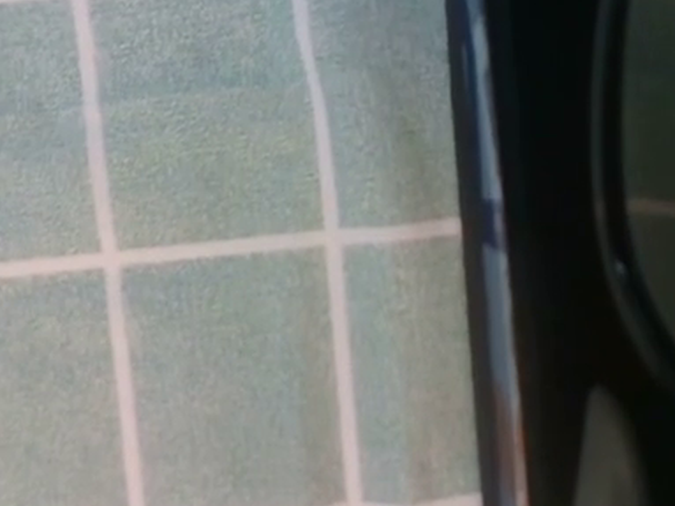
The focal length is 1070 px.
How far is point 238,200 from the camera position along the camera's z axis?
202 mm

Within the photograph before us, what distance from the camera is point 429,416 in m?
0.20

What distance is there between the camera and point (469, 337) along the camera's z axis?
19.9cm

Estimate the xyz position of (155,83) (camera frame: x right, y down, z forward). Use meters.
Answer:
(-0.035, -0.032, 0.203)

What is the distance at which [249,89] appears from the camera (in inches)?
7.97

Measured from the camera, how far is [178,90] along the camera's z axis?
203 mm

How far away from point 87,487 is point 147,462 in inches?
0.50

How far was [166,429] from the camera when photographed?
0.668 feet

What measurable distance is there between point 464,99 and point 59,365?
0.09 metres

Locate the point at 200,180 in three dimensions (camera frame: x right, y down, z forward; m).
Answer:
(-0.026, -0.014, 0.203)

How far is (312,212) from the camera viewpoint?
20.2 cm

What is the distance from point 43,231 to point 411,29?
0.08 meters

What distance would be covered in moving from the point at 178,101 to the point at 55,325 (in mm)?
49

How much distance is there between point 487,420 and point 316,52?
7.6cm

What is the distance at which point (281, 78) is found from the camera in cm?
20.2

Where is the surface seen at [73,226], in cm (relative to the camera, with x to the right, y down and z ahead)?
(-5.1, -0.5, 20.4)

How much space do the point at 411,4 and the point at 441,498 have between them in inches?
3.63

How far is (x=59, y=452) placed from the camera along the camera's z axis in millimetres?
205
